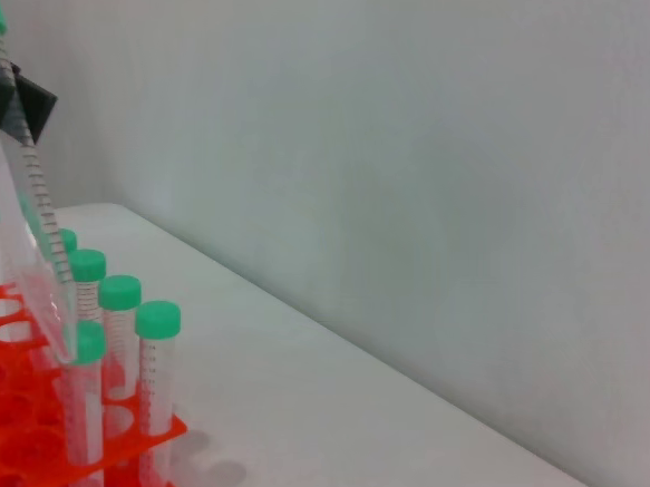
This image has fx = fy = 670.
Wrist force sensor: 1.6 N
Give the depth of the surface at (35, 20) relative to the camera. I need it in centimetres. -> 82.5 cm
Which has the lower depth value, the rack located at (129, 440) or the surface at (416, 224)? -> the rack located at (129, 440)
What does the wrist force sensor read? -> 1.6 N
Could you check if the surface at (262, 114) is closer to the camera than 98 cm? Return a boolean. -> true
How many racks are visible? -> One rack
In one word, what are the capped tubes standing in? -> Rack
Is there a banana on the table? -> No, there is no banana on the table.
